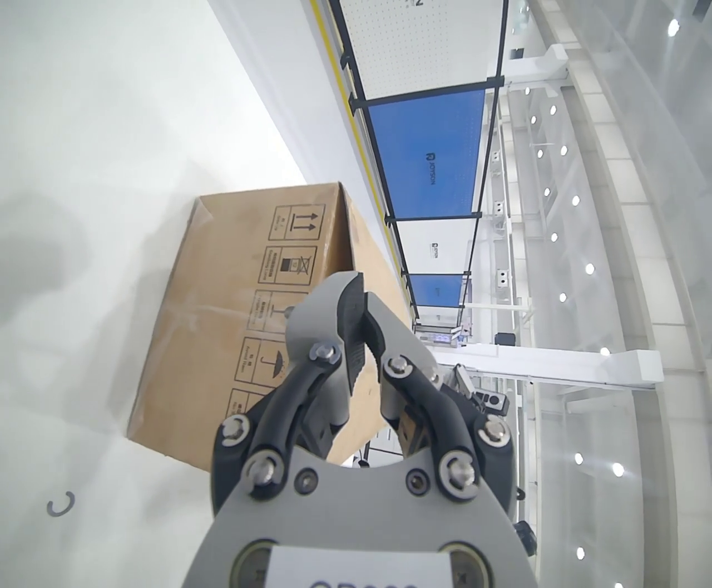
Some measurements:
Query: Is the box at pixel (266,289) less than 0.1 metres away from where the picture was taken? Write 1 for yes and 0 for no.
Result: 0
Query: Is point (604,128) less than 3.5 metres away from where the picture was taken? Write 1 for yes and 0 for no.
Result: 0
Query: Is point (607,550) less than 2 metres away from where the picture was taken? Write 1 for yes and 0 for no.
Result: 0
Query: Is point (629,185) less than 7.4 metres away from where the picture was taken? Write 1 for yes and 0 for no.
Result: 1
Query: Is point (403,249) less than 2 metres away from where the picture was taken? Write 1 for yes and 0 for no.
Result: 0
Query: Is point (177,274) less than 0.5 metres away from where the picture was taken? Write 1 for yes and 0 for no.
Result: 1
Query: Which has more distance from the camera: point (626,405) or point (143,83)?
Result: point (626,405)
